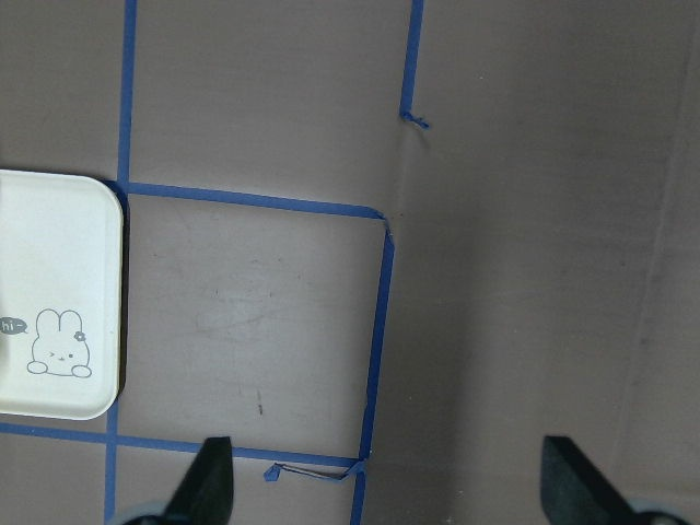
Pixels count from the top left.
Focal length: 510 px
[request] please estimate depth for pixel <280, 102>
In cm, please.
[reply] 43.7 cm from the camera.
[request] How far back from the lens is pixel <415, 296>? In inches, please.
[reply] Looks like 18.2 in.
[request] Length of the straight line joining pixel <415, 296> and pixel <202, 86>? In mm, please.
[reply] They're about 261 mm apart.
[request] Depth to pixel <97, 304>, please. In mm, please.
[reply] Maybe 460 mm.
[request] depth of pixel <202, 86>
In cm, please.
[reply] Around 43.5 cm.
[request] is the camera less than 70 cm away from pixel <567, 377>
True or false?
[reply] True.
